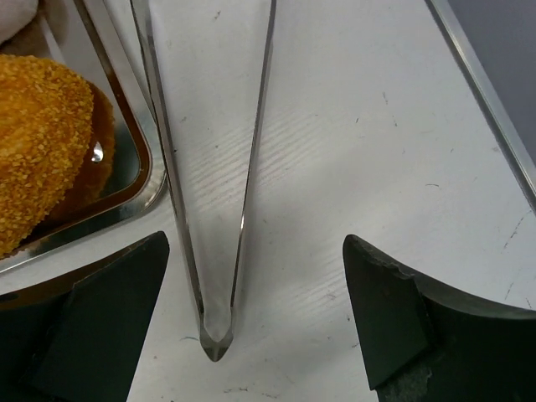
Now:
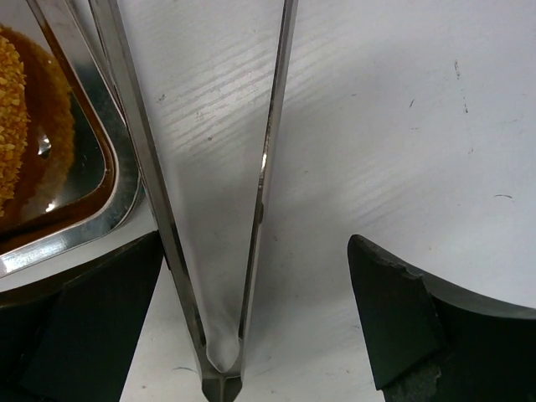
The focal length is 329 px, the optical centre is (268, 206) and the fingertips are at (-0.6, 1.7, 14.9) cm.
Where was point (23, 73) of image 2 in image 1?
[92, 101]
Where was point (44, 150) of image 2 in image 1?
[96, 158]
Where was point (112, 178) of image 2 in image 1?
[145, 175]
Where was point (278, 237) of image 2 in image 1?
[266, 219]
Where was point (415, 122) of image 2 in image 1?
[361, 133]
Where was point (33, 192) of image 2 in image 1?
[83, 190]
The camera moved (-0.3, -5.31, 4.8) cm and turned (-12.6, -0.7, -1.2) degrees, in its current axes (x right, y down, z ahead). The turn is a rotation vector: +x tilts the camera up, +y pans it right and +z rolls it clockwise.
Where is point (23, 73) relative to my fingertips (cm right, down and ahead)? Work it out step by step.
Match in image 1: (92, 101)
Lens distortion: small
Corrected for the turn = (92, 101) rotated by (12.6, 0.7, 1.2) degrees = (82, 11)
Disparity in y = 11 - 73 = -62 px
Pixels from centre = 11 - 206 = -195 px
Depth = (focal length * move down - pixels from centre * move ahead) / disparity = (329 * (-5.31) - (-195) * 4.8) / (-62) = (-1746.99 - (-936)) / (-62) = -810.99 / (-62) = 13.1 cm
Right of the camera ≈ -9.9 cm
Down from the camera ≈ -5.4 cm
From the fingertips = (right, down, depth) - fingertips = (-9.9, -5.4, 13.1) - (-0.6, 1.7, 14.9) = (-9.3, -7.1, -1.8) cm
Between the fingers? no
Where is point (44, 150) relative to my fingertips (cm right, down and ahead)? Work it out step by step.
Match in image 1: (96, 158)
Lens distortion: small
Corrected for the turn = (96, 158) rotated by (12.6, 0.7, 1.2) degrees = (93, 77)
Disparity in y = 77 - 150 = -73 px
Pixels from centre = 77 - 206 = -129 px
Depth = (focal length * move down - pixels from centre * move ahead) / disparity = (329 * (-5.31) - (-129) * 4.8) / (-73) = (-1746.99 - (-619.2)) / (-73) = -1127.79 / (-73) = 15.4 cm
Right of the camera ≈ -10.6 cm
Down from the camera ≈ -2.7 cm
From the fingertips = (right, down, depth) - fingertips = (-10.6, -2.7, 15.4) - (-0.6, 1.7, 14.9) = (-10.0, -4.4, 0.5) cm
Between the fingers? no
